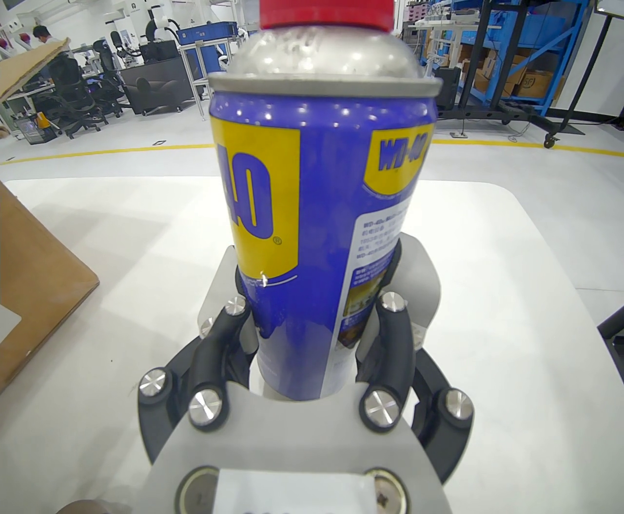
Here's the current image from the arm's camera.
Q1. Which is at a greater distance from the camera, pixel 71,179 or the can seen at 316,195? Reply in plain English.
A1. That would be pixel 71,179.

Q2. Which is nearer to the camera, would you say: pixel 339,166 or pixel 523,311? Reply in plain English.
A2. Closer: pixel 339,166

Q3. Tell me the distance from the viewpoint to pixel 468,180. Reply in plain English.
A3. I'd say 1381 mm.

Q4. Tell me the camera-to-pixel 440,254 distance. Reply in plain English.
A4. The depth is 222 mm.

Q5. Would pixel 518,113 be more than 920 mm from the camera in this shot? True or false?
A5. True.

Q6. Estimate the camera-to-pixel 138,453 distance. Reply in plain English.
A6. 139 mm, roughly.

